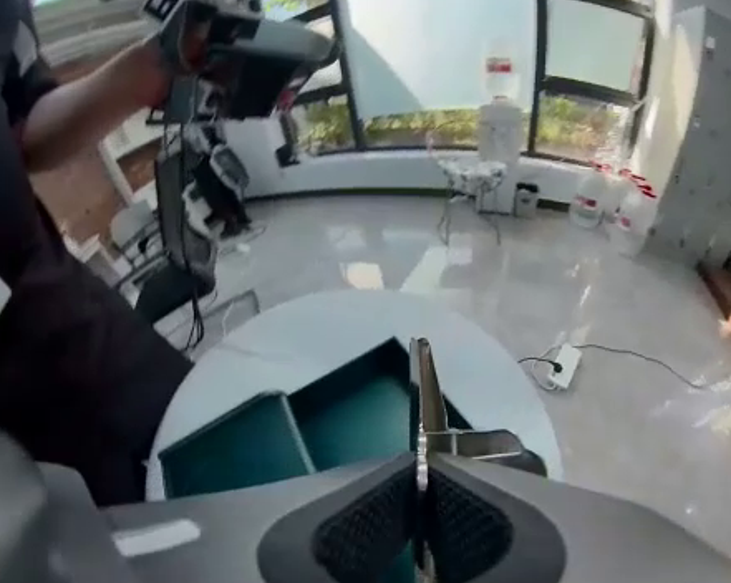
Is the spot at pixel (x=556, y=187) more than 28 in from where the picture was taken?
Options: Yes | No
Yes
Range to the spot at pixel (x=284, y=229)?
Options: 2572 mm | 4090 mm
2572 mm
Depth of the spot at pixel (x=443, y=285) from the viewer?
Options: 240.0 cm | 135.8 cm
135.8 cm
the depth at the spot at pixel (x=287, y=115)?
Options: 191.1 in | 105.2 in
105.2 in
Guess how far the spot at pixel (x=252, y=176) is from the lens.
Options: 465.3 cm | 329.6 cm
329.6 cm
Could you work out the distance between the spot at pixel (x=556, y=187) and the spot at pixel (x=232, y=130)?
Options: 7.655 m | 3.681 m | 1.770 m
3.681 m
